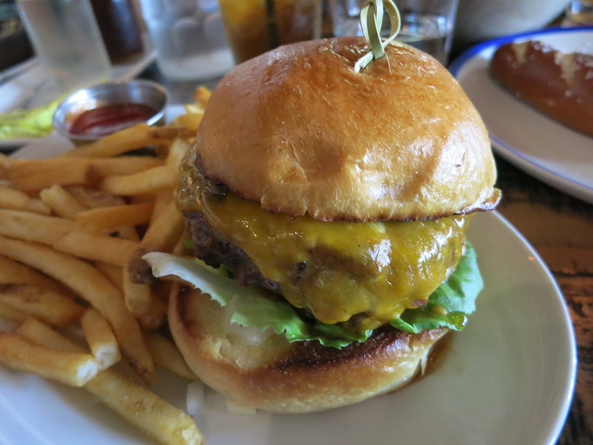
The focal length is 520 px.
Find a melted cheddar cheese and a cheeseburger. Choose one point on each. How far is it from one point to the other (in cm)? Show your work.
Melted cheddar cheese: at (334, 254), depth ≈ 17.4 cm
Cheeseburger: at (329, 224), depth ≈ 17.4 cm
Offset in the image plane ≈ 1.0 cm
Depth offset = 17.4 - 17.4 = 0.0 cm
Total distance = sqrt(offset in the image plane^2 + depth offset^2) = sqrt(1.0^2 + 0.0^2) = 1.0 cm
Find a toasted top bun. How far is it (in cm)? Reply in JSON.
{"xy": [348, 135], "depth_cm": 16.7}
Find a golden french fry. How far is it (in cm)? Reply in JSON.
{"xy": [78, 162], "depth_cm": 27.1}
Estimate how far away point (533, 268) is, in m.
0.225
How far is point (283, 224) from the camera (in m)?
0.176
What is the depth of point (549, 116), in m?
0.343
